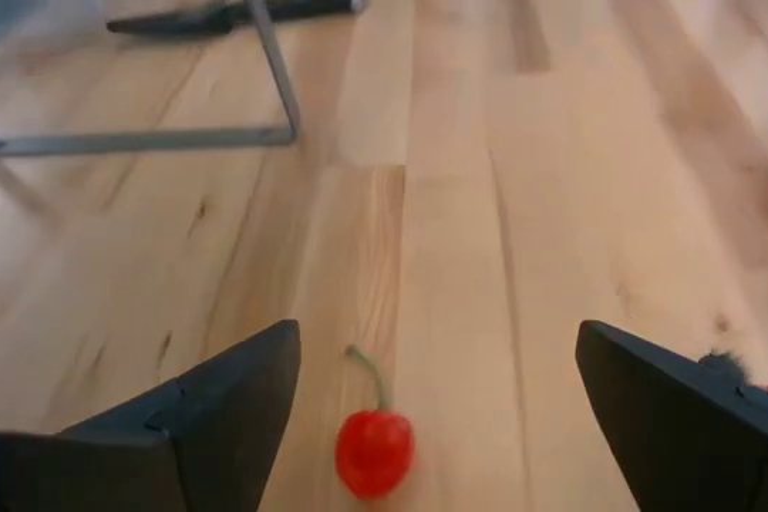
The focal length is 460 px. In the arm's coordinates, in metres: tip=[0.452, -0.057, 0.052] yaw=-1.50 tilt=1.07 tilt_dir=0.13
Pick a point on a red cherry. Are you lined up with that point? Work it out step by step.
Red cherry: at (373, 454)
Spot straight below the gripper: (455, 434)
Error right in the picture ≈ -0.025 m
Error up in the picture ≈ -0.010 m
Picture right, in the arm's axes = (cos(yaw), sin(yaw)) = (cos(-1.50), sin(-1.50)) = (0.071, -0.997)
Picture up, in the arm's axes = (-sin(yaw), cos(yaw)) = (0.997, 0.071)
Move = error right * picture right + error up * picture up = -0.025 * (0.071, -0.997) + (-0.010) * (0.997, 0.071) = (-0.012, 0.024) m
Goal = tip + move = (0.452, -0.057) + (-0.012, 0.024) = (0.440, -0.033) m
Distance to move = sqrt((-0.012)^2 + 0.024^2) = 0.027 m
Lined up (within 0.02 m)? 0.027 >= 0.02, so no
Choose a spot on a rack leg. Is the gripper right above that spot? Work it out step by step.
Rack leg: at (279, 73)
Spot straight below the gripper: (455, 434)
Error right in the picture ≈ -0.085 m
Error up in the picture ≈ 0.195 m
Picture right, in the arm's axes = (cos(yaw), sin(yaw)) = (cos(-1.50), sin(-1.50)) = (0.071, -0.997)
Picture up, in the arm's axes = (-sin(yaw), cos(yaw)) = (0.997, 0.071)
Move = error right * picture right + error up * picture up = -0.085 * (0.071, -0.997) + 0.195 * (0.997, 0.071) = (0.188, 0.099) m
Goal = tip + move = (0.452, -0.057) + (0.188, 0.099) = (0.640, 0.042) m
Distance to move = sqrt(0.188^2 + 0.099^2) = 0.212 m
Lined up (within 0.02 m)? 0.212 >= 0.02, so no
